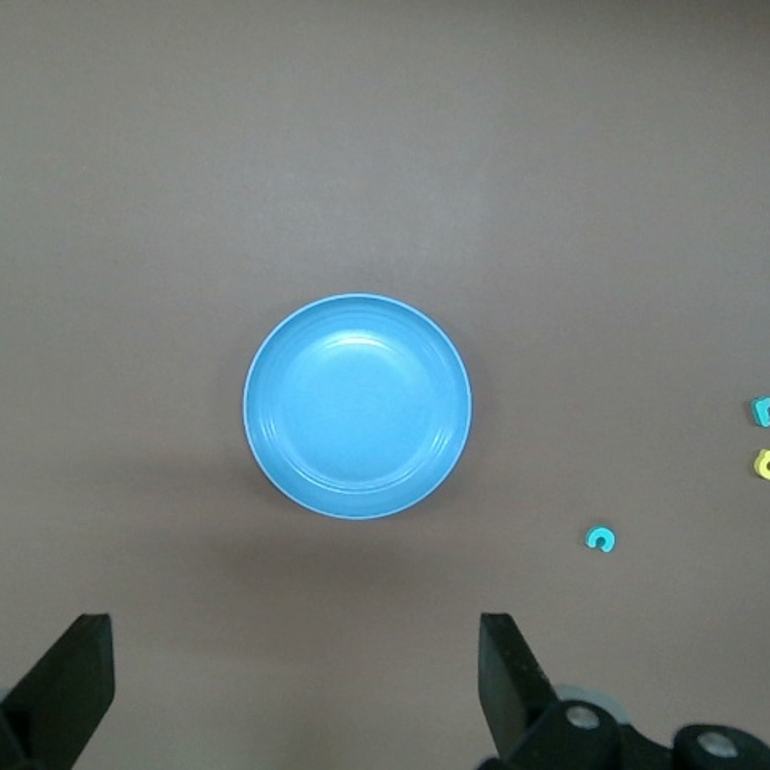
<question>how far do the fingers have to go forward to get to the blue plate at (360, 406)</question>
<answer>39.8 centimeters.</answer>
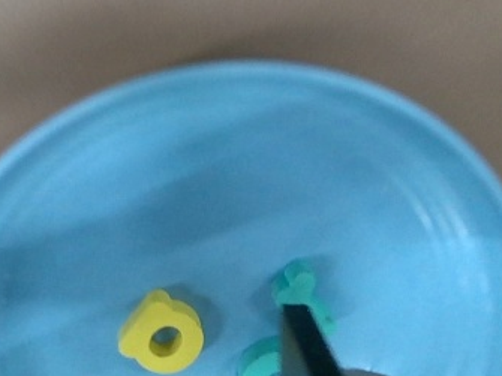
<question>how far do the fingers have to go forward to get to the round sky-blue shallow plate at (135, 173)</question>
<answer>2.4 centimeters.</answer>
